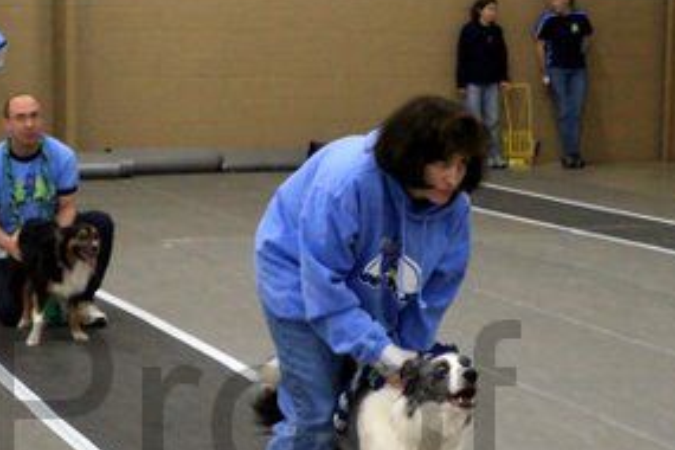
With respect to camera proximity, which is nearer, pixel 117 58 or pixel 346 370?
pixel 346 370

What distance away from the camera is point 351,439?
17.9ft

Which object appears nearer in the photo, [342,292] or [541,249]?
[342,292]

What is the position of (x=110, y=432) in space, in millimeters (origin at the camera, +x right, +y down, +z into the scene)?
(-991, 904, 7681)

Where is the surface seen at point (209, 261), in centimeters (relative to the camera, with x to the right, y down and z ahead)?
(-90, 26, 1239)

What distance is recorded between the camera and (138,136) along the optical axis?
18.9 m

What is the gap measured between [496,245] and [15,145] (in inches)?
187

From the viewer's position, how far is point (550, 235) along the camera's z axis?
14.0 meters

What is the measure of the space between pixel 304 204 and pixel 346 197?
0.19 m

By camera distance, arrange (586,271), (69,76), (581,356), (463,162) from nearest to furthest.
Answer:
1. (463,162)
2. (581,356)
3. (586,271)
4. (69,76)

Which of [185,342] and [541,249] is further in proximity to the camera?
[541,249]

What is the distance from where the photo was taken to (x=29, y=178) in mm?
9789

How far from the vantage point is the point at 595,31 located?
20779 millimetres

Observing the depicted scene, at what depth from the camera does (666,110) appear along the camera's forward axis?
2116cm

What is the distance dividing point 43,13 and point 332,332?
13.9 meters

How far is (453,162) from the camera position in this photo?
507 cm

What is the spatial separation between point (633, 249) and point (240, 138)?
6932 mm

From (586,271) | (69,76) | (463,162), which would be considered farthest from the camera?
(69,76)

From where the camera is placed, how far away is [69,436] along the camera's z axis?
7.58 meters

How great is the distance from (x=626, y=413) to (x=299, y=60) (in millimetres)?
11814

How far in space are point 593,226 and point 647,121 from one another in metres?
6.80

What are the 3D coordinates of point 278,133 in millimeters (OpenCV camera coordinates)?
(-652, -1002, 19493)

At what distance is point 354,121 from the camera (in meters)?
19.8
